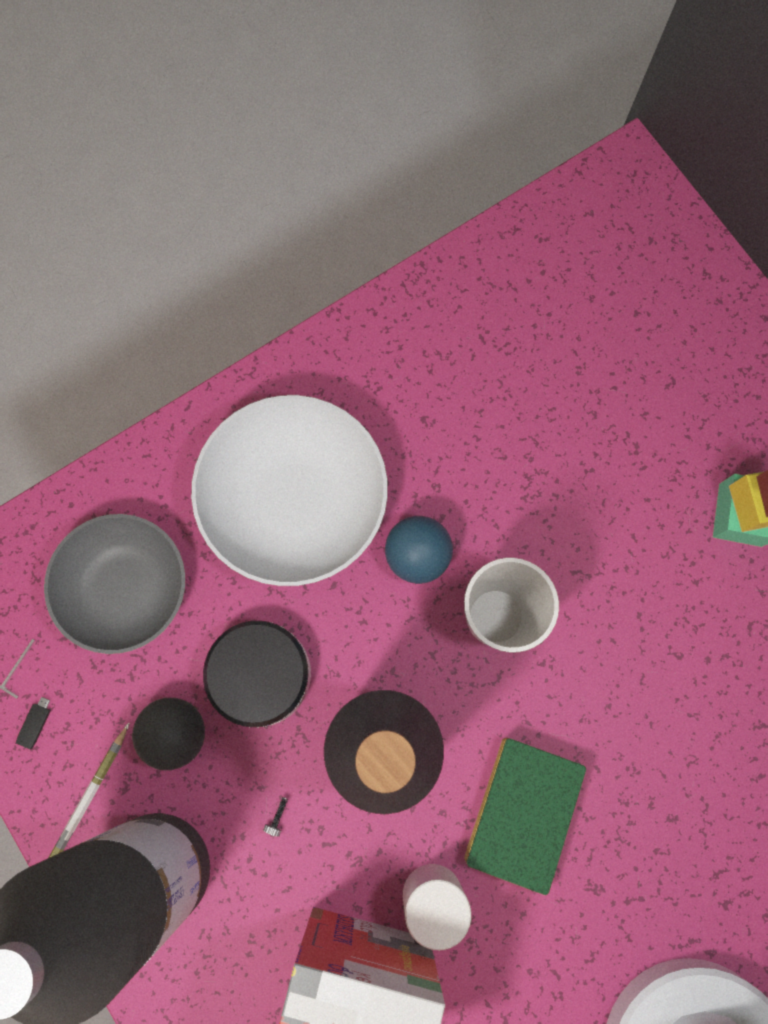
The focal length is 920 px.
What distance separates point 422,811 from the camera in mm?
750

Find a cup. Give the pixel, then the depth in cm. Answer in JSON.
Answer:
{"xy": [511, 605], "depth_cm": 78.1}

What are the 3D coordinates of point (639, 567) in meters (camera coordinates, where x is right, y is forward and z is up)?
(0.220, 0.793, -0.048)

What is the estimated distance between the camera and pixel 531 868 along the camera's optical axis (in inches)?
28.18

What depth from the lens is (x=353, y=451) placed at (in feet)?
2.59

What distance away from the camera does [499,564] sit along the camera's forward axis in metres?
0.70

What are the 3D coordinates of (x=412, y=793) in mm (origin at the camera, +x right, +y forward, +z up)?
(17, 555, -169)

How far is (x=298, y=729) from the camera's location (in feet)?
2.50

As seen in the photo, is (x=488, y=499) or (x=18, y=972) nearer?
(x=18, y=972)

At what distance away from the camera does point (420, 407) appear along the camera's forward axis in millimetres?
821

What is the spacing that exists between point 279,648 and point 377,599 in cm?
9.7

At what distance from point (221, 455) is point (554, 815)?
0.40m

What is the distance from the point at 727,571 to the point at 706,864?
24.1 centimetres

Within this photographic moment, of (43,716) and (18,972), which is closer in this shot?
(18,972)

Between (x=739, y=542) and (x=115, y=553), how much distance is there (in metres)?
0.54

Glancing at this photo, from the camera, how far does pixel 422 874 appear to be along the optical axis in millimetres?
705

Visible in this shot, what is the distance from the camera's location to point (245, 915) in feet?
2.40
